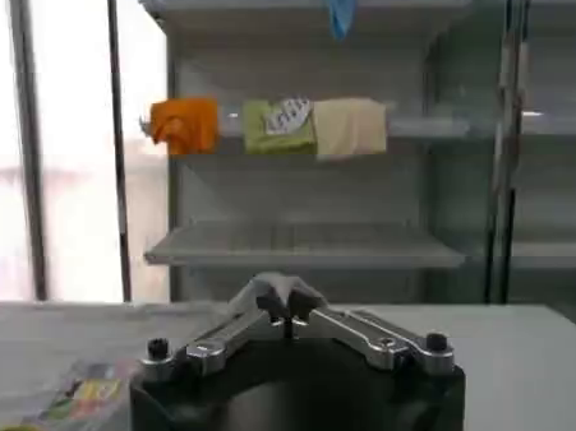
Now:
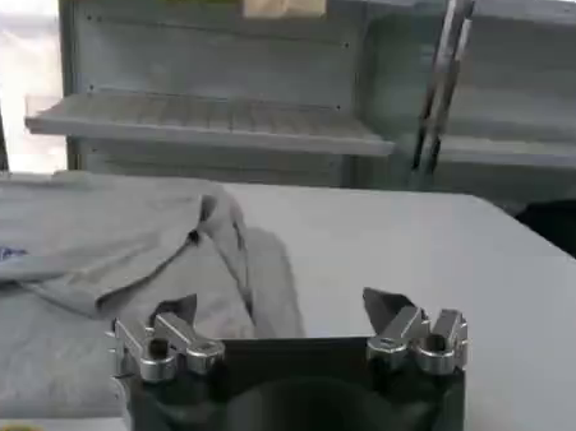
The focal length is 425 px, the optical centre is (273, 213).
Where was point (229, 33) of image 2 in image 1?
[304, 168]
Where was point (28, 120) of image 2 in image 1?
[147, 254]
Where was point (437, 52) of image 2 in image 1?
[492, 172]
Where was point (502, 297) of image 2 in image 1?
[562, 395]
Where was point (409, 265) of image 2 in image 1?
[477, 369]
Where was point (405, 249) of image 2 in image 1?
[474, 355]
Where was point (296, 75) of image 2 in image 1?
[366, 198]
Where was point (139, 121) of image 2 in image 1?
[234, 249]
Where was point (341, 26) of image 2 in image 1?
[402, 153]
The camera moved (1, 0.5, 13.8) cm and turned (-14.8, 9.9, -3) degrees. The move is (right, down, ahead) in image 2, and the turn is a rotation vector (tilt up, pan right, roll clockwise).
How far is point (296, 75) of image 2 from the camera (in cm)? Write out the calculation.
Same point in image 1: (366, 198)
Lens distortion: small
With the camera's turn undone = (366, 198) rotated by (14.8, -9.9, 3) degrees = (297, 89)
Disparity in y = 89 − 75 = 14 px
Pixels from centre = 89 − 213 = -124 px
Depth = (focal length × move down − pixels from centre × move ahead) / disparity = (425 × 0.5 − (-124) × 13.8) / 14 = (212.5 − (-1711.2)) / 14 = 1923.7 / 14 = 137.4 cm
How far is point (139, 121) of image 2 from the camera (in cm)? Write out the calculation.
Same point in image 1: (234, 249)
Lens distortion: small
With the camera's turn undone = (234, 249) rotated by (14.8, -9.9, 3) degrees = (158, 133)
Disparity in x = 158 − 139 = 19 px
Pixels from centre = 158 − 273 = -115 px
Depth = (focal length × move right − pixels from centre × move ahead) / disparity = (425 × 1 − (-115) × 13.8) / 19 = (425 − (-1587)) / 19 = 2012 / 19 = 105.9 cm
